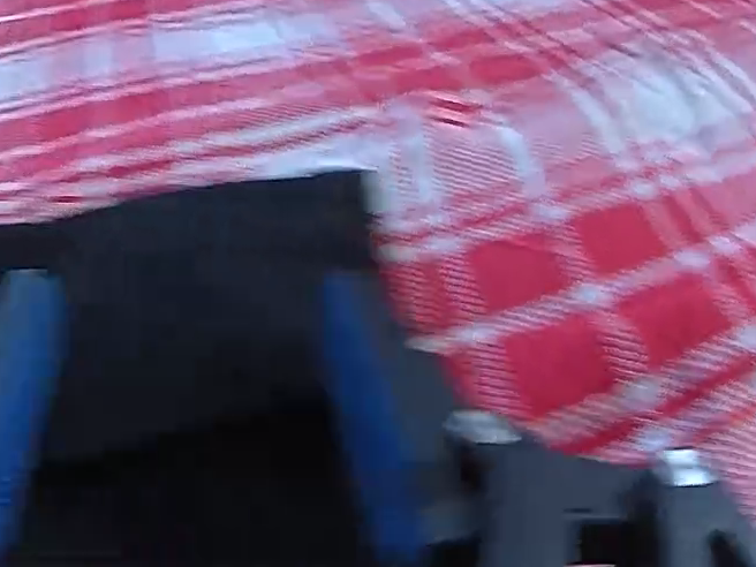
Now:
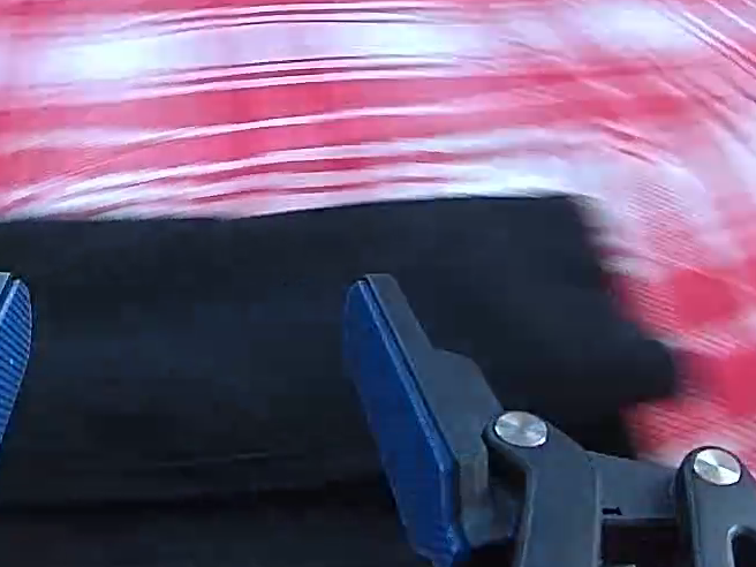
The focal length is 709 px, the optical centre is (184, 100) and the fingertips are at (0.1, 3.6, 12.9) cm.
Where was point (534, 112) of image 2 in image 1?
[360, 92]
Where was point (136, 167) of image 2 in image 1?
out of view
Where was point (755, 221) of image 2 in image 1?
[598, 179]
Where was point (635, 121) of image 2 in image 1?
[473, 89]
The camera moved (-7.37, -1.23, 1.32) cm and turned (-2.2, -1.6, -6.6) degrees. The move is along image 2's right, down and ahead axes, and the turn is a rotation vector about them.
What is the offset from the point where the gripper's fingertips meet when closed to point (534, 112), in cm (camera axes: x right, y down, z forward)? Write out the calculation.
Same point in image 1: (360, 92)
Lens distortion: too large to triangulate
Depth by eye: about 30.3 cm
Right of the camera: about 16.4 cm
Down from the camera: about 0.6 cm
From the fingertips = (right, down, depth) - fingertips = (16.4, 0.6, 30.3) - (0.1, 3.6, 12.9) = (16.3, -3.0, 17.4) cm
Between the fingers? no
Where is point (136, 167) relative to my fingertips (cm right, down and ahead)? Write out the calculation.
Same point in image 1: out of view, so can't triangulate
Depth by eye: about 30.8 cm
Right of the camera = (x - centre x) * depth / focal length = (136 - 184) * 30.8 / 709 = -2.1 cm
Down from the camera = (y - centre y) * depth / focal length = (167 - 100) * 30.8 / 709 = 2.9 cm
From the fingertips = (right, down, depth) - fingertips = (-2.1, 2.9, 30.8) - (0.1, 3.6, 12.9) = (-2.2, -0.7, 17.9) cm
Between the fingers? no
